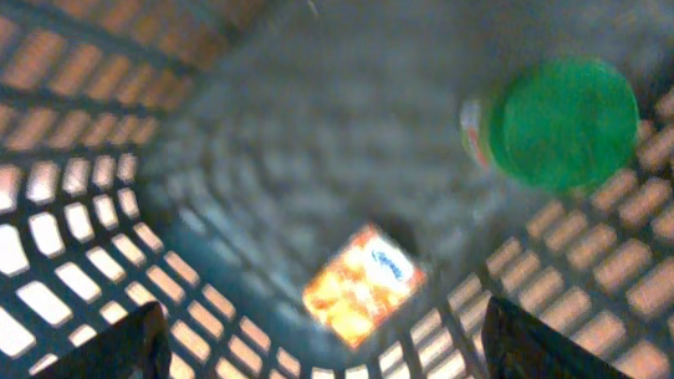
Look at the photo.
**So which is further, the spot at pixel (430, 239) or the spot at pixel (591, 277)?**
From the camera's viewpoint, the farther of the spot at pixel (430, 239) and the spot at pixel (591, 277) is the spot at pixel (430, 239).

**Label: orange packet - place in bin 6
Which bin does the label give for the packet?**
Bin 6

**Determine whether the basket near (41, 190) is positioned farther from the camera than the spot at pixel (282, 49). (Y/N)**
N

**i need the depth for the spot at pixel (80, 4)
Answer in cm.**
Along the camera's viewing axis, the spot at pixel (80, 4) is 14.6 cm out.

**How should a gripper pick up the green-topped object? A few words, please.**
Grip gently around its sides

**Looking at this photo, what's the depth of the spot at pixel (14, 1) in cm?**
From the lens, the spot at pixel (14, 1) is about 12.4 cm away.

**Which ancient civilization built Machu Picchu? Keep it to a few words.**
The Inca

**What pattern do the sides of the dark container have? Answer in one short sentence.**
They have rows of small rectangular holes.

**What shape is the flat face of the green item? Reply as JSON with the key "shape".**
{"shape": "round"}

